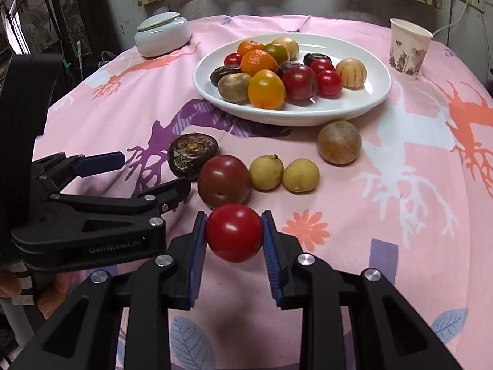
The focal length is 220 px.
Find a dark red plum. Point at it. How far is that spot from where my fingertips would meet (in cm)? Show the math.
Where the fingertips would meet: at (237, 223), depth ≈ 12.9 cm
Dark red plum: at (223, 180), depth ≈ 15.1 cm
Forward = object depth - fingertip depth = 15.1 - 12.9 = 2.2 cm
Right of the fingertips ≈ -0.9 cm
Down from the fingertips ≈ -2.4 cm
Distance = sqrt(forward^2 + right^2 + down^2) = sqrt(2.2^2 + (-0.9)^2 + (-2.4)^2) = 3.4 cm
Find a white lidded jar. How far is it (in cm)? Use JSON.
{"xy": [161, 34], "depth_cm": 41.3}
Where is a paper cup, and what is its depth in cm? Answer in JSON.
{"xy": [408, 49], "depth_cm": 21.5}
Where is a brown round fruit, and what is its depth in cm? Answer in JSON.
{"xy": [339, 142], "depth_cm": 16.7}
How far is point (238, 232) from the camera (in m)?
0.102
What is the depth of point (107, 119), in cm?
29.2
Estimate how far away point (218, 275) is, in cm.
13.4
